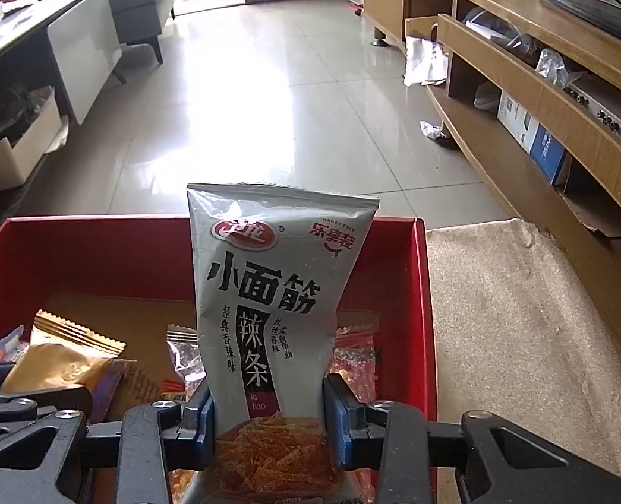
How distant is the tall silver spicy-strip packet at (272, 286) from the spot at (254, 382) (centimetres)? 2.9
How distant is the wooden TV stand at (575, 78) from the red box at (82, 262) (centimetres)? 57.5
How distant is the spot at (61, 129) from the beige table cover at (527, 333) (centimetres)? 96.2
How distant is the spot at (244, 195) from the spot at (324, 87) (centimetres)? 116.3
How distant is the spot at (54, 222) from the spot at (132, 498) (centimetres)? 25.2
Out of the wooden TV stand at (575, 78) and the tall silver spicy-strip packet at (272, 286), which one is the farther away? wooden TV stand
